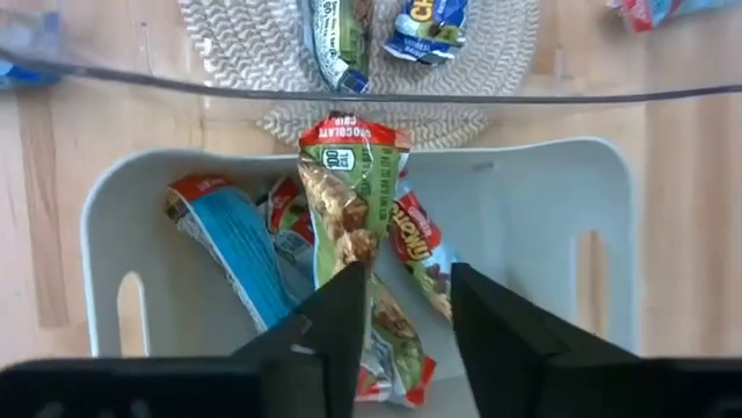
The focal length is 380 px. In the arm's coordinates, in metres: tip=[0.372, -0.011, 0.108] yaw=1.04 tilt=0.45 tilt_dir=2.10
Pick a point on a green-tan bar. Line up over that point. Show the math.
Green-tan bar: at (347, 199)
Where the gripper would land: (352, 254)
Gap right in the image ~ -0.016 m
Gap up in the image ~ 0.025 m
Image right, in the arm's axes = (cos(yaw), sin(yaw)) = (cos(1.04), sin(1.04)) = (0.506, 0.862)
Image up, in the arm's axes = (-sin(yaw), cos(yaw)) = (-0.862, 0.506)
Move = gap right * image right + gap up * image up = -0.016 * (0.506, 0.862) + 0.025 * (-0.862, 0.506) = (-0.030, -0.001) m
Goal = tip + move = (0.372, -0.011) + (-0.030, -0.001) = (0.342, -0.012) m
Distance to move = sqrt((-0.030)**2 + (-0.001)**2) = 0.030 m
Lined up already (within 0.02 m)? 0.030 >= 0.02, so no
